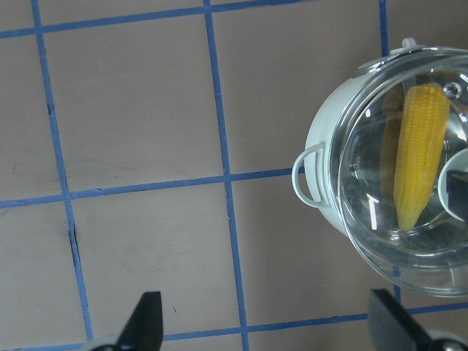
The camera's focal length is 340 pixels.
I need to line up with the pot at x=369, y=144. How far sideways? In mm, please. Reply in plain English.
165 millimeters to the right to line up with the pot.

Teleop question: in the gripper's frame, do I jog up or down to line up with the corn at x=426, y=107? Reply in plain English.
For pointing at the corn at x=426, y=107, the required vertical shift in the end effector's frame is up.

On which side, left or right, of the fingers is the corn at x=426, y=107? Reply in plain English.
I'm going with right.

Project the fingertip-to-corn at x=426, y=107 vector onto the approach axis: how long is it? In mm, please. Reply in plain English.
245 millimeters ahead.

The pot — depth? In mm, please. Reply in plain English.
Estimated at 449 millimeters.

